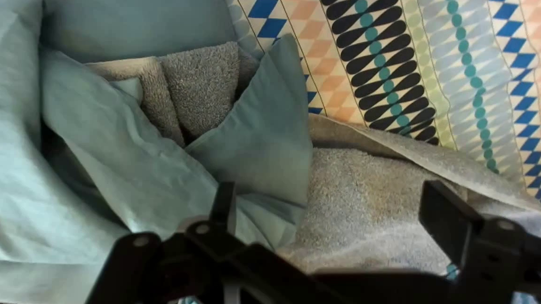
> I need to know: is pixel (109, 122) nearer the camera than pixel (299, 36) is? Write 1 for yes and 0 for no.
1
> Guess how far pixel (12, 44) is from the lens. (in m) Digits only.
0.232
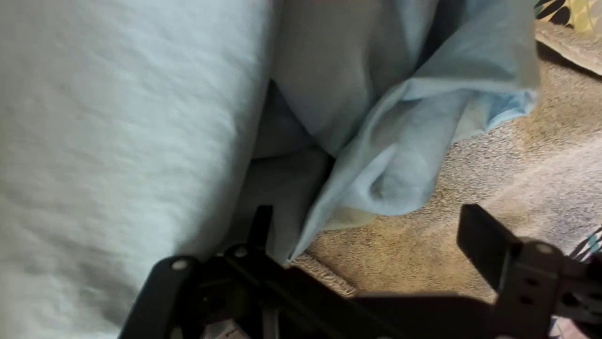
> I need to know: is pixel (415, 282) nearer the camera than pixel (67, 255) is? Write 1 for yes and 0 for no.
0
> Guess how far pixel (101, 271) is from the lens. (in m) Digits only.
0.127
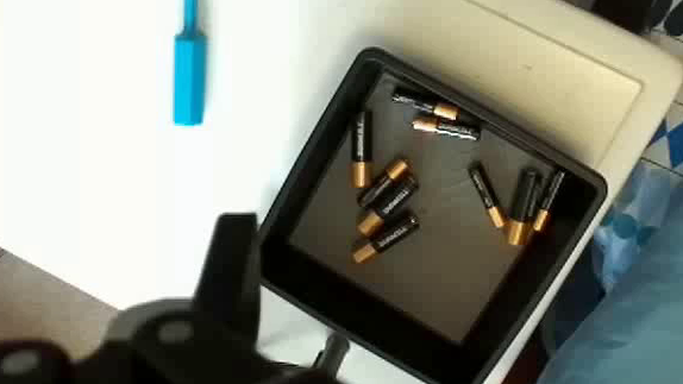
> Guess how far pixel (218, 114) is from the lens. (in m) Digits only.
0.615
